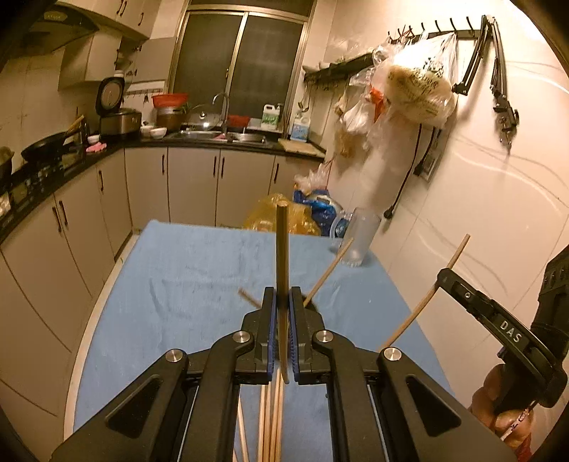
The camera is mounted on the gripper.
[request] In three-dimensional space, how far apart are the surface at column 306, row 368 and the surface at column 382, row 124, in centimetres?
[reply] 76.0
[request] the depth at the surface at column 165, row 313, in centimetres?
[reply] 35.0
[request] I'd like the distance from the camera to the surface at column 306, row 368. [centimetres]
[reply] 6.5
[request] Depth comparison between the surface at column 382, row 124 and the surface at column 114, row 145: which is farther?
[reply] surface at column 114, row 145
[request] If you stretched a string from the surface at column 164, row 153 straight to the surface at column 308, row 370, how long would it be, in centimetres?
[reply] 154.8
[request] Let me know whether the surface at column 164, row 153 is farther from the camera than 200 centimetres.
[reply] No.
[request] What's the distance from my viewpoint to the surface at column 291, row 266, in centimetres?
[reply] 54.5
